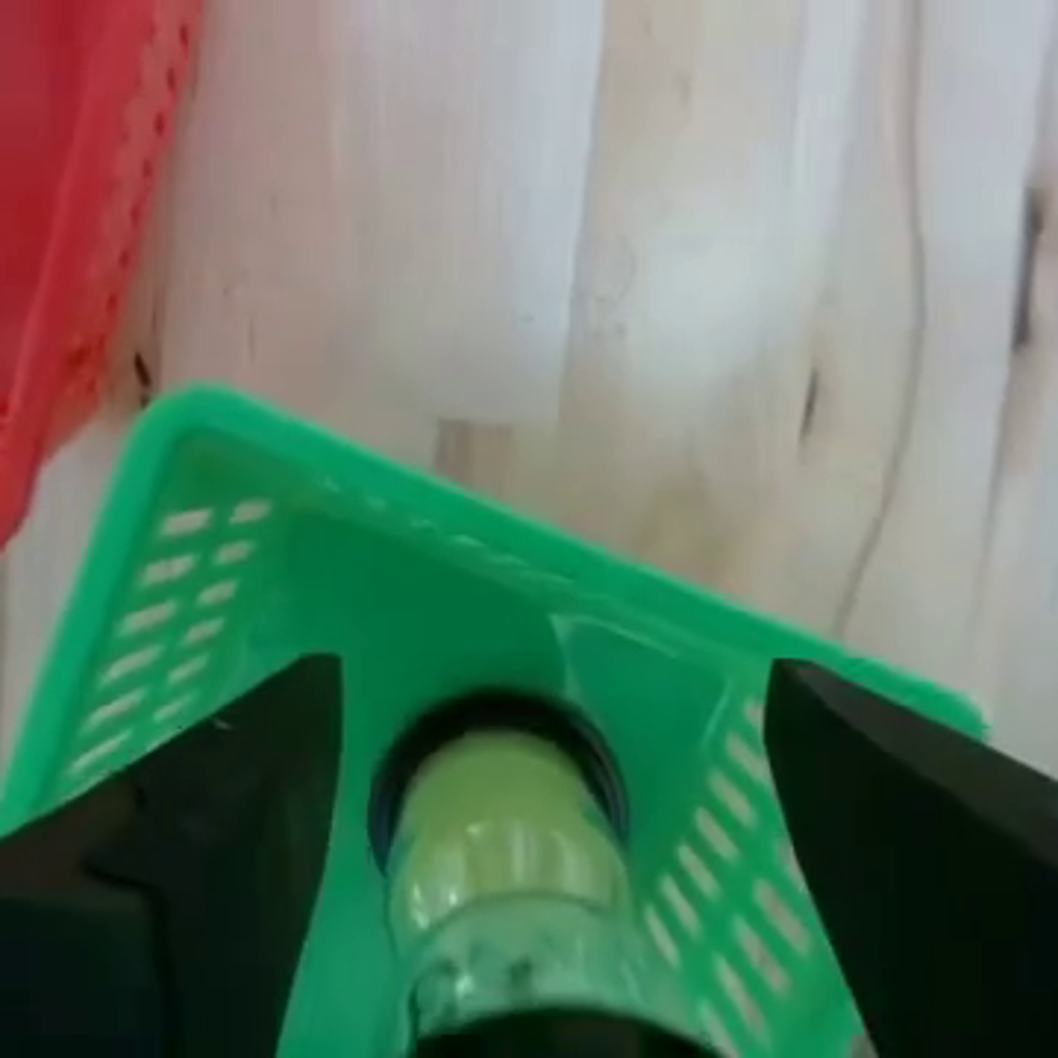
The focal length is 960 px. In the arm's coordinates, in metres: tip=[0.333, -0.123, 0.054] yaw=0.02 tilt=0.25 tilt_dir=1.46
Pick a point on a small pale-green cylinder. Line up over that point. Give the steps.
Small pale-green cylinder: at (489, 859)
Where the gripper would land: (515, 603)
Offset right in the image: about -0.007 m
Offset up in the image: about -0.025 m
Image right, in the arm's axes = (cos(yaw), sin(yaw)) = (cos(0.02), sin(0.02)) = (1.000, 0.020)
Image up, in the arm's axes = (-sin(yaw), cos(yaw)) = (-0.020, 1.000)
Move = offset right * image right + offset up * image up = -0.007 * (1.000, 0.020) + (-0.025) * (-0.020, 1.000) = (-0.007, -0.025) m
Goal = tip + move = (0.333, -0.123) + (-0.007, -0.025) = (0.326, -0.148) m
Distance to move = sqrt((-0.007)^2 + (-0.025)^2) = 0.026 m
Lined up to begin with (within 0.02 m)? 0.026 >= 0.02, so no
